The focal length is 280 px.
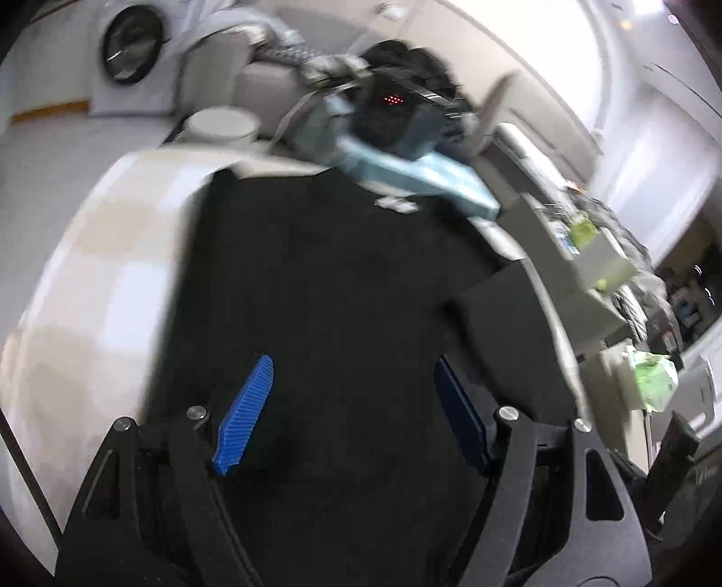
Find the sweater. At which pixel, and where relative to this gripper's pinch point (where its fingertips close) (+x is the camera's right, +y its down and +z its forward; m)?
(339, 294), offset (-0.012, -0.027, 0.132)

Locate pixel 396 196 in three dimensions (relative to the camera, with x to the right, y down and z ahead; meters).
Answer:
(0.072, -0.144, 0.434)

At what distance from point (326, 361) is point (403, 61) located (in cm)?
190.3

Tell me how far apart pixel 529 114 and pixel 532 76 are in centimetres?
41.9

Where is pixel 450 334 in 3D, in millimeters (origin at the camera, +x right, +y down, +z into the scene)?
(109, 55, 295)

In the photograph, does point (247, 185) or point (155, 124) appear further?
point (155, 124)

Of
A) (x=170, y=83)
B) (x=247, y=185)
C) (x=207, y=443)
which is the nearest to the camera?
(x=207, y=443)

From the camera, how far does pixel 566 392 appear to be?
0.956ft

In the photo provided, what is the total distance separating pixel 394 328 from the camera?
0.27m

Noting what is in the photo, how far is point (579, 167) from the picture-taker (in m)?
2.42

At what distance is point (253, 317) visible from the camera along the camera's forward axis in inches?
8.30

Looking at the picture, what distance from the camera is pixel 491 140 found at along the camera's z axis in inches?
82.61

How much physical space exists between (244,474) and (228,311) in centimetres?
12.3

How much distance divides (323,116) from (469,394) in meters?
1.25

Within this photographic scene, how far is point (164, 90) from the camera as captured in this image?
1.10 meters

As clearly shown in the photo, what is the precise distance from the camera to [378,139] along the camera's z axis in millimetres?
814

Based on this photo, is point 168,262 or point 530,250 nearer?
point 168,262

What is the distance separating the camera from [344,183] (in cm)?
38.8
